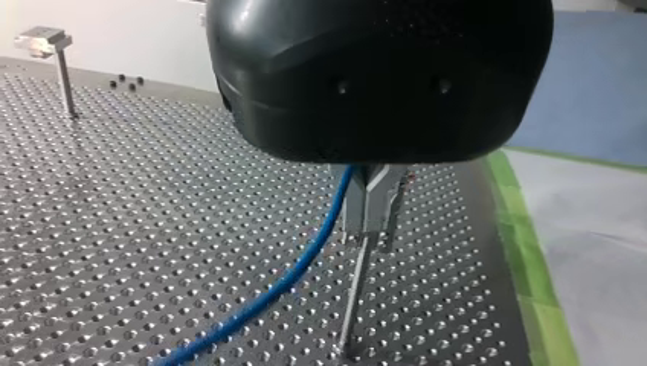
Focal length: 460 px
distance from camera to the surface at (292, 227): 19.0 in
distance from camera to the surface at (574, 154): 29.7 in
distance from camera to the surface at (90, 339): 13.3 in
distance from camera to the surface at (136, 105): 26.0 in
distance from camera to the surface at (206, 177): 21.0 in
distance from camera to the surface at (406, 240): 19.2 in
